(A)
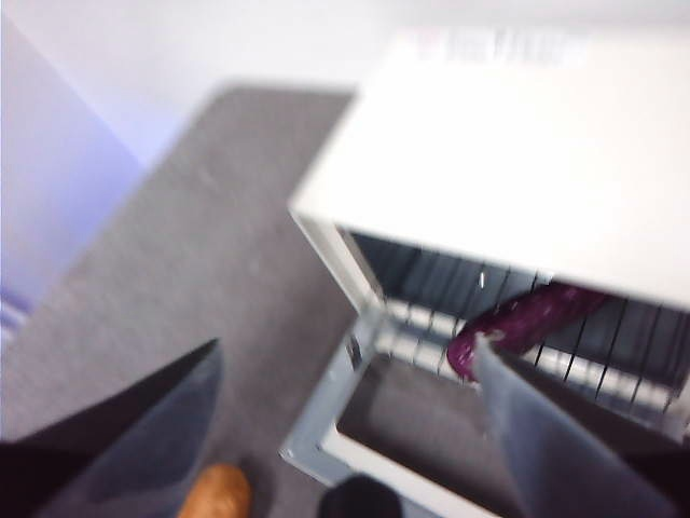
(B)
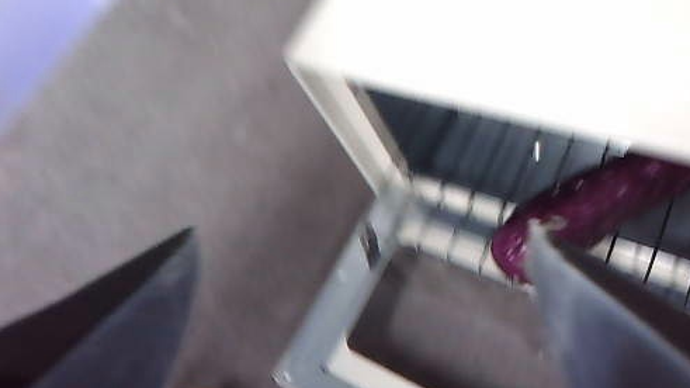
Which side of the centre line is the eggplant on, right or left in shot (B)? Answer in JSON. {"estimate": "right"}
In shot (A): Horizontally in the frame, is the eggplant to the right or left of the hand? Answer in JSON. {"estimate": "right"}
